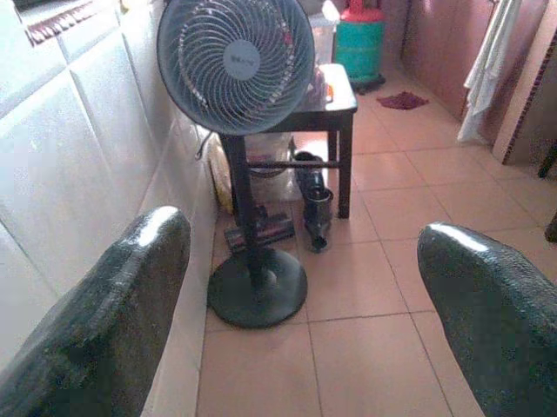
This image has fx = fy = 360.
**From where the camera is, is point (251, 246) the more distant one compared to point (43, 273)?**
yes

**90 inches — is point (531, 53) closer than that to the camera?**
yes

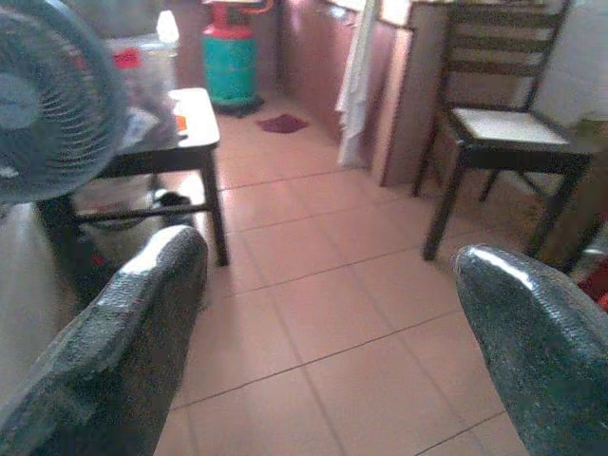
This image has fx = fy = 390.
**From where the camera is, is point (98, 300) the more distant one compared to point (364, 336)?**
no

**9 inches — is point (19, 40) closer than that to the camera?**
no

